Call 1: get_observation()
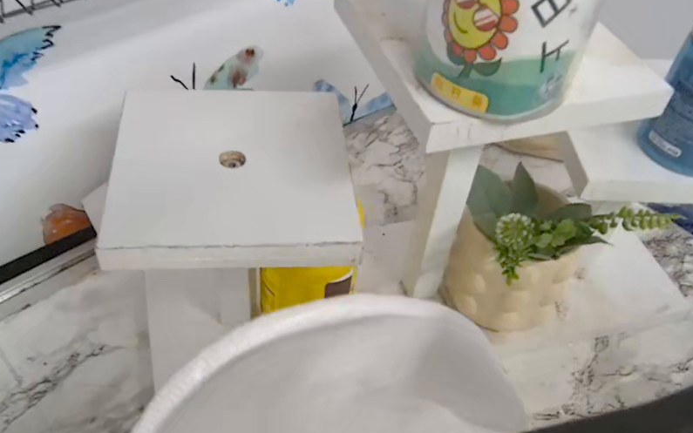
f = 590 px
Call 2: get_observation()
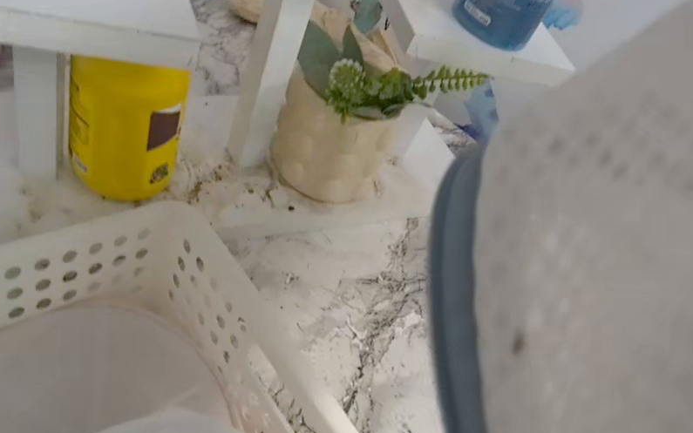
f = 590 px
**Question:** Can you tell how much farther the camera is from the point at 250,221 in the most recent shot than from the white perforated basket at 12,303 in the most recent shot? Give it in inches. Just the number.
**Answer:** 6.4

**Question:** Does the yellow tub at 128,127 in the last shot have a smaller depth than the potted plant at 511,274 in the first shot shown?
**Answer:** yes

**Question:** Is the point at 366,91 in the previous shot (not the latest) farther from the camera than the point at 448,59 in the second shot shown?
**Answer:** yes

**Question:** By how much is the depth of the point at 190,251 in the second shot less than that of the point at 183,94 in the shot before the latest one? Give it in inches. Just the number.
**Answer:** 2.9

